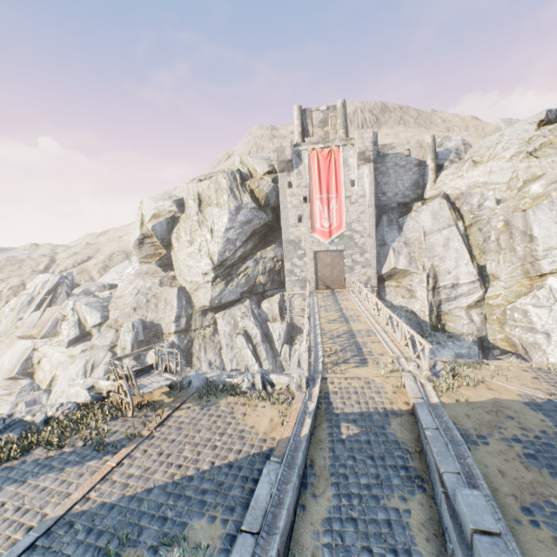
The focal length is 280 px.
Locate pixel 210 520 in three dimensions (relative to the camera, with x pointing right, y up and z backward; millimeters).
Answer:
(-1324, -4681, -5398)

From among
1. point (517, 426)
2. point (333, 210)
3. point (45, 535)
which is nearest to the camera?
point (45, 535)

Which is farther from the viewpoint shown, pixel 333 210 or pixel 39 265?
pixel 39 265

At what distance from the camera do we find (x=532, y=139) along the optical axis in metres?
24.1

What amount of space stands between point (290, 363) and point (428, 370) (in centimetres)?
1849

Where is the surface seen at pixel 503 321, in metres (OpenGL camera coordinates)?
(17.20, -3.29, -21.30)

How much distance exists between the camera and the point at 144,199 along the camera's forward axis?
35.4m

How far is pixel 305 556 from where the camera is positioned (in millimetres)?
5266

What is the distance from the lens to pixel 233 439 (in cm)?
761

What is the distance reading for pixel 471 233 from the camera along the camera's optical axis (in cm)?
2495

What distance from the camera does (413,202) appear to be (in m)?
28.8

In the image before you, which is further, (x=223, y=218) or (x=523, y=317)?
(x=223, y=218)

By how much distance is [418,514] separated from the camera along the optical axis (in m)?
5.98

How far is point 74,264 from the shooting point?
1998 inches

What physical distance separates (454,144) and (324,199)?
617 inches

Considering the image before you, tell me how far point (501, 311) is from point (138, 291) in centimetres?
3446

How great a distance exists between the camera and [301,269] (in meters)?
28.2

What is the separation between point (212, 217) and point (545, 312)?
28.3m

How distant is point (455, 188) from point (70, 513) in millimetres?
32666

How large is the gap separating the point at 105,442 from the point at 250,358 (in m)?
19.4

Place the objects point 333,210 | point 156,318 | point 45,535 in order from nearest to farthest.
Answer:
point 45,535
point 333,210
point 156,318

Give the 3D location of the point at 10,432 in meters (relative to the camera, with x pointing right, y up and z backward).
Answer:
(-7.97, -4.60, -8.29)

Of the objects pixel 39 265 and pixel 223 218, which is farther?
pixel 39 265
